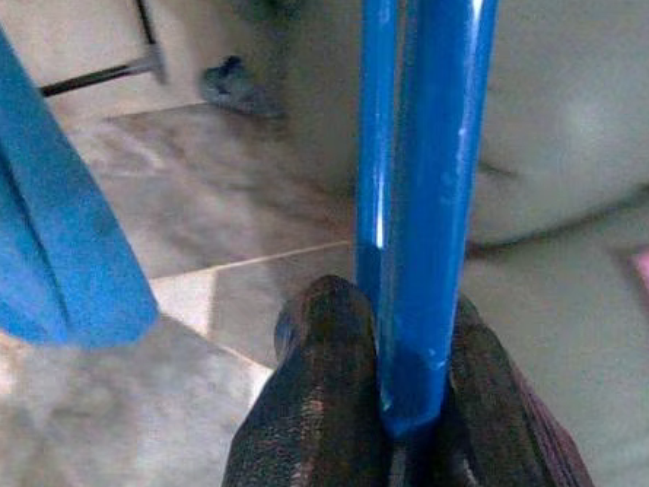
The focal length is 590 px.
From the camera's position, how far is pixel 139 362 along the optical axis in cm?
75.5

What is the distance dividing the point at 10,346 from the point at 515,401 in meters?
0.825

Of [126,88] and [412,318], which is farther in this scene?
[126,88]

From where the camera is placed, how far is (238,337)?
77.7 centimetres

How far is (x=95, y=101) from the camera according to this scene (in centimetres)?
95.0

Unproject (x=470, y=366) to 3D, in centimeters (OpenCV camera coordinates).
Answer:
(1.7, 1.4, 6.7)

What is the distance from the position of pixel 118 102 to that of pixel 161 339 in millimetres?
411

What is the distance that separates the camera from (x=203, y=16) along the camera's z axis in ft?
3.304

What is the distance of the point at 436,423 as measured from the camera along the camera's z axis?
65 millimetres

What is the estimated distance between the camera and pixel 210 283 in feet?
2.658

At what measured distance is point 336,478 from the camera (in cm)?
5.6

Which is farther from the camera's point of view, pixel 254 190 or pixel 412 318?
pixel 254 190

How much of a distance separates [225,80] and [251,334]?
0.394 metres

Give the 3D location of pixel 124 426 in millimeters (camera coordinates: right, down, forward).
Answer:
(-248, 227, 718)

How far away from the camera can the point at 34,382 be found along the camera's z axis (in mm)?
738

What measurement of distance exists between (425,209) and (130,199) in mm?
856

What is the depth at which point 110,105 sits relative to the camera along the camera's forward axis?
3.111 feet

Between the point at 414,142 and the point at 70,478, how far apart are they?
76.3 centimetres

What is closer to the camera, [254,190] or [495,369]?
[495,369]

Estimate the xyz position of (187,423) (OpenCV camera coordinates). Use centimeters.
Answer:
(-17.1, 22.5, 72.2)

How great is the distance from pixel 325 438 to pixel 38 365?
79.4 cm
